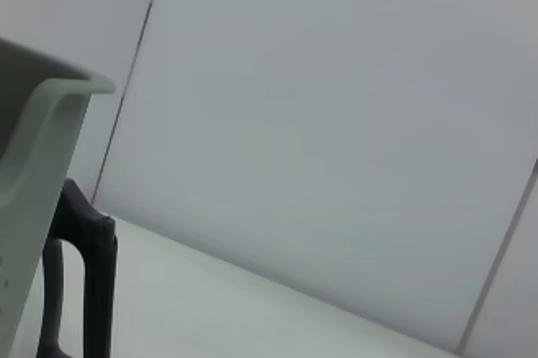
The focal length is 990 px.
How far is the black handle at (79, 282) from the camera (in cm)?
54.5
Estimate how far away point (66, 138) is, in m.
0.339
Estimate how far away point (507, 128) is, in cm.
87.0
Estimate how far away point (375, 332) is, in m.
0.904
